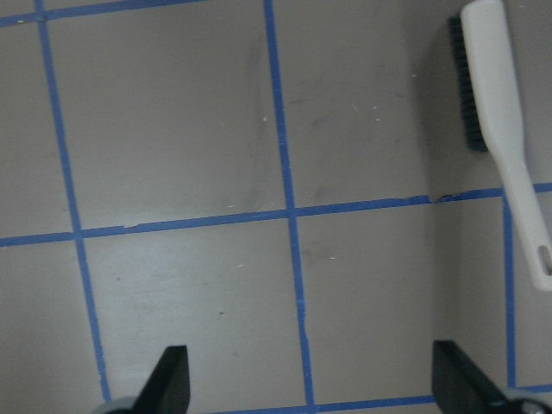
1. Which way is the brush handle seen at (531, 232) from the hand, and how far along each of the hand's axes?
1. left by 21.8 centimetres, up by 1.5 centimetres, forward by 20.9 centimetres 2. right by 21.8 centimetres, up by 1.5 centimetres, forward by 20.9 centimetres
2
